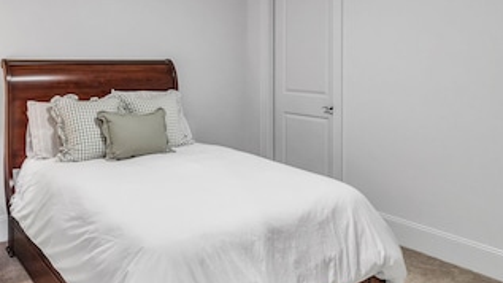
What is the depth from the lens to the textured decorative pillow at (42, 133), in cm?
305.1
